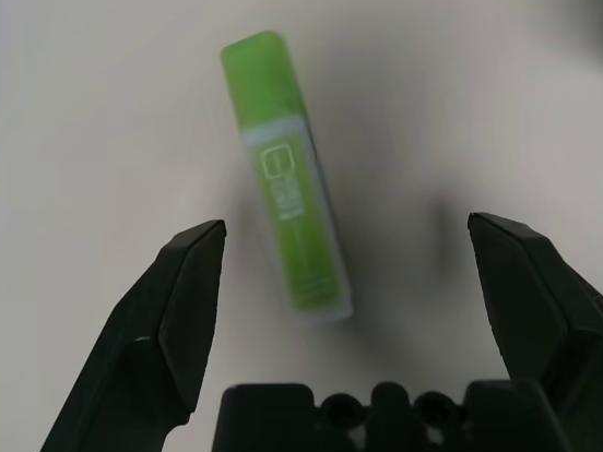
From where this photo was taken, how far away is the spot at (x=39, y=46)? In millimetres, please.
Approximately 188 millimetres
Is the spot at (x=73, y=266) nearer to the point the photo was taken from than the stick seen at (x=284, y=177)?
No
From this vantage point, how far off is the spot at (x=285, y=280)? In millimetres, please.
Approximately 160 millimetres
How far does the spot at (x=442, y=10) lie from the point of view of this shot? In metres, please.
Approximately 0.146 metres
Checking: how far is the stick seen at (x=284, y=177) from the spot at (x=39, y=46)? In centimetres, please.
Approximately 12.7 centimetres
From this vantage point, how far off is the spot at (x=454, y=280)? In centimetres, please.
Approximately 14.8 centimetres
